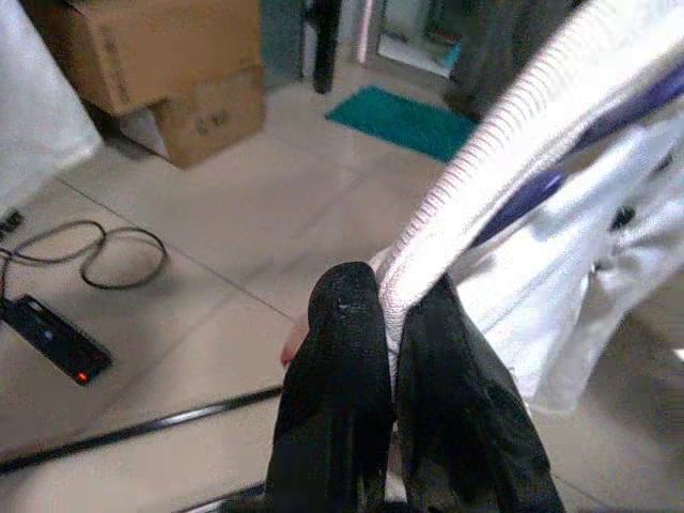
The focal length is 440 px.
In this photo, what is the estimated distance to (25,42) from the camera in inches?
14.65

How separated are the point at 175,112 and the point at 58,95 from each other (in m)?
0.72

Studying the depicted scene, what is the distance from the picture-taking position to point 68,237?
96.3 cm

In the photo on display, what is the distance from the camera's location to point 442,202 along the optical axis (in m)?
0.07

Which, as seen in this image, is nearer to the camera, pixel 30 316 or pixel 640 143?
pixel 640 143

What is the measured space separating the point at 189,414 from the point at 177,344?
0.485 ft

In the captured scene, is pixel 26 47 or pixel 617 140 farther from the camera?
pixel 26 47

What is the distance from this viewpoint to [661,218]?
0.16m

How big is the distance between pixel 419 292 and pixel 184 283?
3.045 feet

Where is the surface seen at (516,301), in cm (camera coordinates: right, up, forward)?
(4.9, -1.3, 12.4)

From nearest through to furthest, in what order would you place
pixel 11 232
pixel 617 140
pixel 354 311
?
pixel 354 311 → pixel 617 140 → pixel 11 232

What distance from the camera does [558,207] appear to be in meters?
0.11

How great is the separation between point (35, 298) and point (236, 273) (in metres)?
0.39

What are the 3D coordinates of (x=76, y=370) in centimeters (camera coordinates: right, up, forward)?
(-46.6, -19.5, 74.7)

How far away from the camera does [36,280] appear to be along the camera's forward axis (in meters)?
0.88

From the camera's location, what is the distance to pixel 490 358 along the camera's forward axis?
66 mm

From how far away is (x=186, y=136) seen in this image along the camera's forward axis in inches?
44.72
